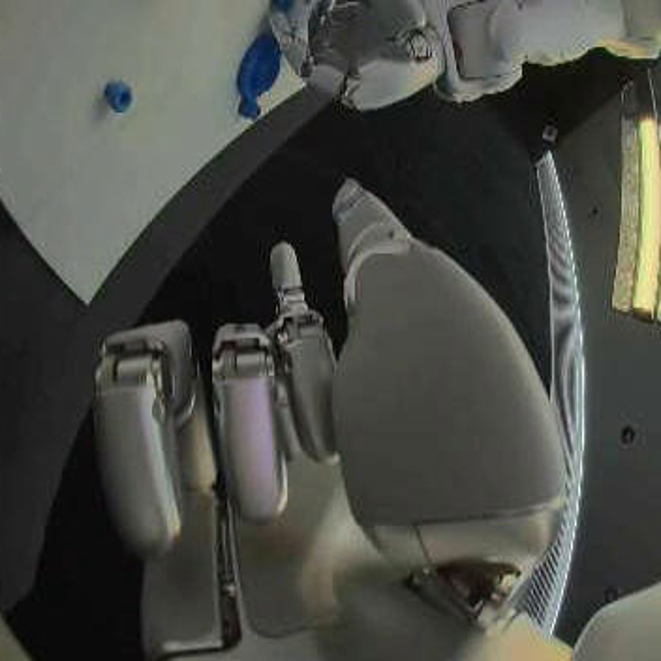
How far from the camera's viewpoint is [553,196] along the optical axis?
1.882 m

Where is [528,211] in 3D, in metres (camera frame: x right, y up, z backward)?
(1.760, 0.826, -1.703)

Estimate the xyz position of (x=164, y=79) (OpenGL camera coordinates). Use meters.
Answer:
(-0.123, 0.137, -0.122)

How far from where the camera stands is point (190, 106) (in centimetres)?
16.5

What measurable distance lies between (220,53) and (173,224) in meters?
0.168

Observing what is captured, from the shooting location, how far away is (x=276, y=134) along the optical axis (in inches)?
15.16

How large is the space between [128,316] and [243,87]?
0.840 feet

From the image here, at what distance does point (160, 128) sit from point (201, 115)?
0.164ft

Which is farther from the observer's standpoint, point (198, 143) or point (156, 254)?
point (156, 254)

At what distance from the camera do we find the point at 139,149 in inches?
5.64

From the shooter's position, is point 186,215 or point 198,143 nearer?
point 198,143

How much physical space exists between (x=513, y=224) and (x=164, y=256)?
79.84 inches

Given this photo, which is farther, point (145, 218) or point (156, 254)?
point (156, 254)

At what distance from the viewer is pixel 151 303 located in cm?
30.6

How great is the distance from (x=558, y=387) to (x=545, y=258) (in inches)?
38.13

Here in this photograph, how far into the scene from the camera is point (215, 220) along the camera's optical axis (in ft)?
1.199

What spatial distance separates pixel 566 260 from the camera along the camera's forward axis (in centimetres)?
166.1

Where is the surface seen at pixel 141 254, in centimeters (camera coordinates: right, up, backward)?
(-21.1, 6.2, -23.3)

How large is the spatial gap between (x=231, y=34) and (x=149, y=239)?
0.185 meters

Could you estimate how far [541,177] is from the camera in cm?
203.3

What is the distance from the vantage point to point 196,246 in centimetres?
34.9
